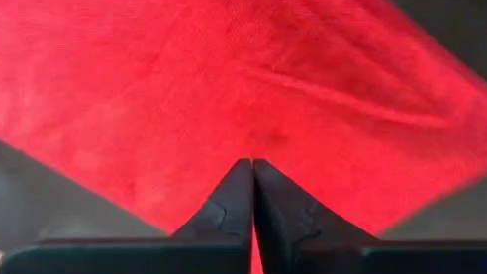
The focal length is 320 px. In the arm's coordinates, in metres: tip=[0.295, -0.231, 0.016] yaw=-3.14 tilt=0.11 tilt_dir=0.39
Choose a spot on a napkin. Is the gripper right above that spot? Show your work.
Napkin: at (205, 79)
Going straight down, the gripper lands at: (257, 145)
Gap right in the picture ~ -0.020 m
Gap up in the picture ~ 0.026 m
Picture right, in the arm's axes = (cos(yaw), sin(yaw)) = (cos(-3.14), sin(-3.14)) = (-1.000, -0.002)
Picture up, in the arm's axes = (-sin(yaw), cos(yaw)) = (0.002, -1.000)
Move = gap right * picture right + gap up * picture up = -0.020 * (-1.000, -0.002) + 0.026 * (0.002, -1.000) = (0.020, -0.026) m
Goal = tip + move = (0.295, -0.231) + (0.020, -0.026) = (0.315, -0.257) m
Length of the move = sqrt(0.020**2 + (-0.026)**2) = 0.033 m
Lined up (within 0.02 m)? 0.033 >= 0.02, so no
